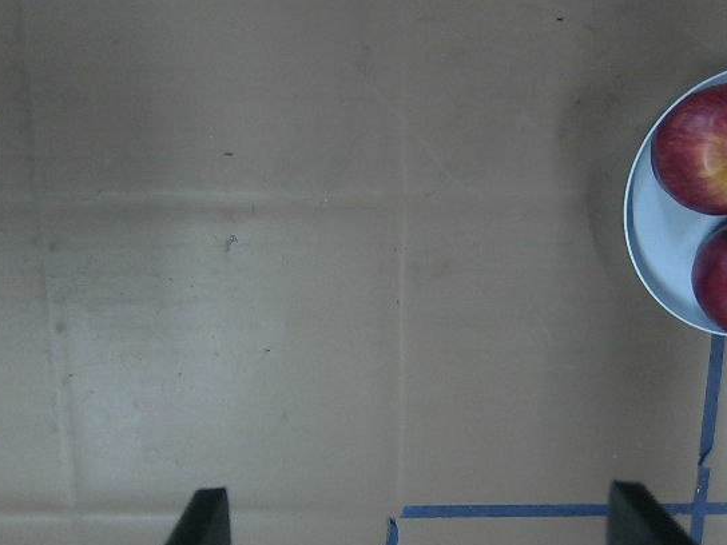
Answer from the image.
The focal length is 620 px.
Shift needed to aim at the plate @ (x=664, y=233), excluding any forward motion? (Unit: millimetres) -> Right 193 millimeters / up 63 millimeters
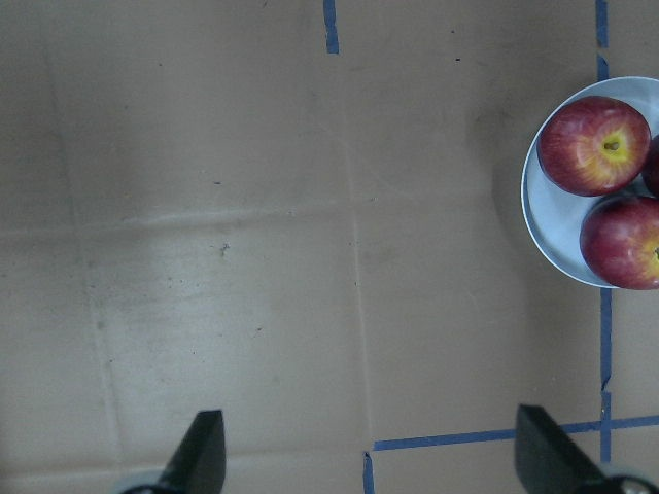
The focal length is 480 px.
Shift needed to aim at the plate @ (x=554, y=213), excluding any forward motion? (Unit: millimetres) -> Right 188 millimeters / up 63 millimeters
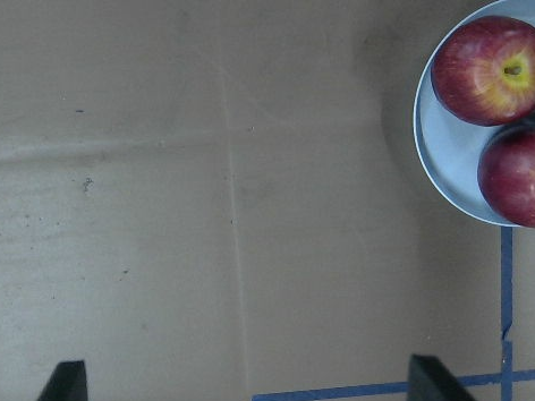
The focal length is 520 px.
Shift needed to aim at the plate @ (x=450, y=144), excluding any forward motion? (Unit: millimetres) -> Right 189 millimeters / up 63 millimeters
